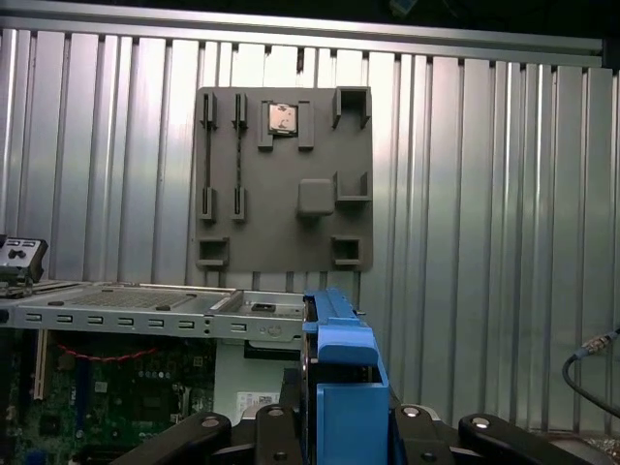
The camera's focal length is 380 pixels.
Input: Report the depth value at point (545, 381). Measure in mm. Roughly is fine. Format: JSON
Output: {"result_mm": 459}
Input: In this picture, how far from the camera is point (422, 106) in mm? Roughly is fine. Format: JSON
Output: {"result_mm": 465}
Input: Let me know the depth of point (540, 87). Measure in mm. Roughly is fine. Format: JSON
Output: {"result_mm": 473}
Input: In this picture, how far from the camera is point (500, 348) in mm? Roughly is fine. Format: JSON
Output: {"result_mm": 458}
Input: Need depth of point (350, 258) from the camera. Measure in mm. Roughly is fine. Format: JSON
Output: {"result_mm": 423}
